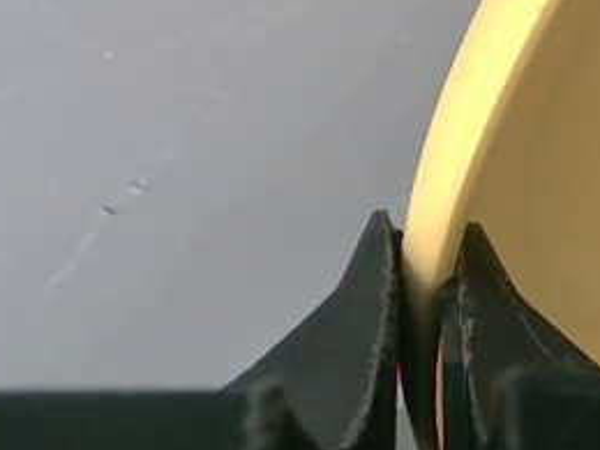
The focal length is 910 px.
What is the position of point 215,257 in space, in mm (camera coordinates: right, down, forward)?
(-32, 12, 374)

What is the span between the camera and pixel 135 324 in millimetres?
384

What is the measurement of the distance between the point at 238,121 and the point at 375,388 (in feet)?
0.85

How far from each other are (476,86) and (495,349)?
36 millimetres

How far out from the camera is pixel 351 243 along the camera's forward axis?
392 mm

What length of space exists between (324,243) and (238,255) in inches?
1.43

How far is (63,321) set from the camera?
1.221 ft

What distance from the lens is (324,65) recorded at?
1.079 feet

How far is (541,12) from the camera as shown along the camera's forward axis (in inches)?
4.05

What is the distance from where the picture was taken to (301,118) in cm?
34.1

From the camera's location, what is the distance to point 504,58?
106mm

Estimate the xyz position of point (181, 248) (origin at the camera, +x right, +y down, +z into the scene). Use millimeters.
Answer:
(-44, 8, 365)

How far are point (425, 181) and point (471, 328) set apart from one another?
2.9cm

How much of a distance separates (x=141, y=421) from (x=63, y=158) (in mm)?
298

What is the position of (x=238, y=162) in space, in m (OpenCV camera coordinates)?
(-0.022, -0.024, 0.346)

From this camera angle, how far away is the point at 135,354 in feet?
1.30

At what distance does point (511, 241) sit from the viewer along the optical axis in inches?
6.26
